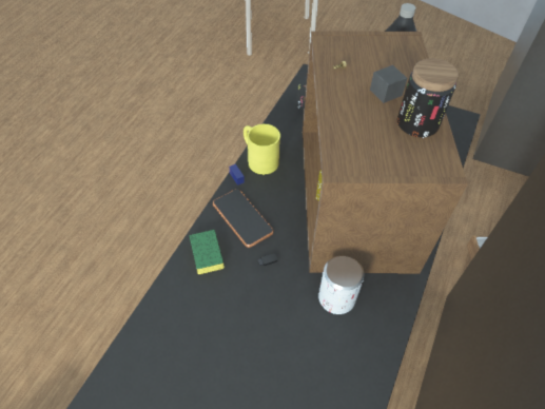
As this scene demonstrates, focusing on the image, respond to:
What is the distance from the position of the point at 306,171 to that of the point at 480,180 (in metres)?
1.55

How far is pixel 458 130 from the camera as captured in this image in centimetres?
127.2

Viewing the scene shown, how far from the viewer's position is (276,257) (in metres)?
1.02

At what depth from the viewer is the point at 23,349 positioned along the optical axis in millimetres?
1839

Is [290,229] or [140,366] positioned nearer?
[140,366]

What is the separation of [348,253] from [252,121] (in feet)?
5.88

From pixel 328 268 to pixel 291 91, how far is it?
644mm

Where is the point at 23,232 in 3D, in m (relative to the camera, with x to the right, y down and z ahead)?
(-1.145, 0.128, 2.174)

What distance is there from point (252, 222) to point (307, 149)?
0.847 ft

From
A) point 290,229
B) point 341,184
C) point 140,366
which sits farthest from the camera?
point 290,229

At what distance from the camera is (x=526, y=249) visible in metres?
1.14

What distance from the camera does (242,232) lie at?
3.469 ft

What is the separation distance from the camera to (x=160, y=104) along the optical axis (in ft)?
8.89

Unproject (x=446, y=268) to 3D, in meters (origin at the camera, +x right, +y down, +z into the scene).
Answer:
(0.753, 0.277, 2.093)

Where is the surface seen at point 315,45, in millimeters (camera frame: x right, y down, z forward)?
(89, -325, 999)

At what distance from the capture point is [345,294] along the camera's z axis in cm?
87.9

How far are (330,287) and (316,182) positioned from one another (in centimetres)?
33.0

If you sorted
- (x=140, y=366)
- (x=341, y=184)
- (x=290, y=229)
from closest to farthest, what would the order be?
(x=341, y=184) < (x=140, y=366) < (x=290, y=229)

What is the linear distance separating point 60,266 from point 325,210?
5.322 feet

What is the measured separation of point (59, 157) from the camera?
8.065 feet

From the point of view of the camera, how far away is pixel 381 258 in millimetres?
963
